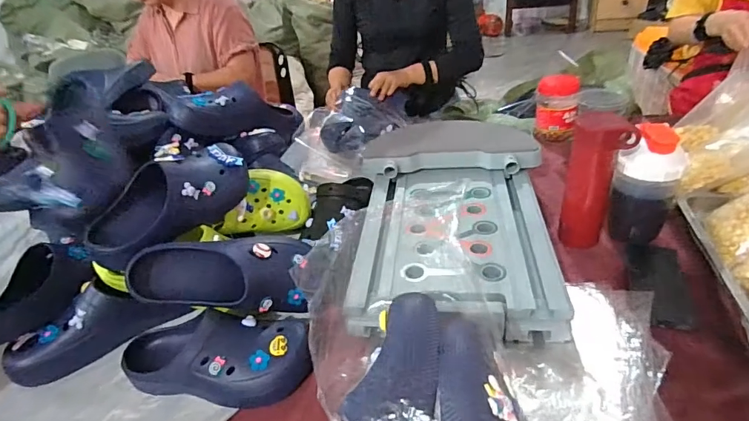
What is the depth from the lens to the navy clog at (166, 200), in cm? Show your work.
Edges: (84, 243), (244, 161)
Real size across the view ≈ 27.8 cm
Size in pixels = √((244 - 84)² + (243 - 161)²) = 180 px
Focal length ≈ 440 px
Depth = focal length · real size / size in pixels = 440 · 27.8 / 180 = 68.0 cm
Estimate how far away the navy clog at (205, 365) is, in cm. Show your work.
Edges: (124, 350), (311, 371)
Real size across the view ≈ 25.0 cm
Size in pixels = √((311 - 124)² + (371 - 350)²) = 188 px
Depth = focal length · real size / size in pixels = 440 · 25.0 / 188 = 58.5 cm
